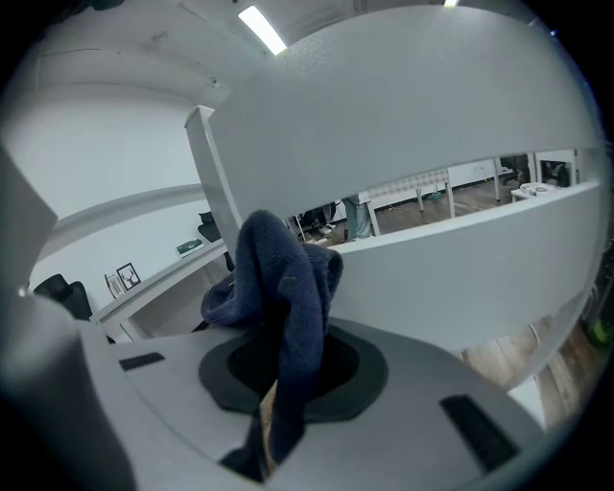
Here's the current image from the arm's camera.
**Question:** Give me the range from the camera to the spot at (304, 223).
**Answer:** Approx. 106.6 in

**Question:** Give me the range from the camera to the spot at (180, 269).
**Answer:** Approx. 17.8 in

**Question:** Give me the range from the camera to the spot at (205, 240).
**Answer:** Approx. 56.5 in

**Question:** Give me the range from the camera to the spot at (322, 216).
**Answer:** Approx. 105.5 in

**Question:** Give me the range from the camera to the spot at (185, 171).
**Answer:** Approx. 50.0 in

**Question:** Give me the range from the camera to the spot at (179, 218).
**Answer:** Approx. 49.6 in

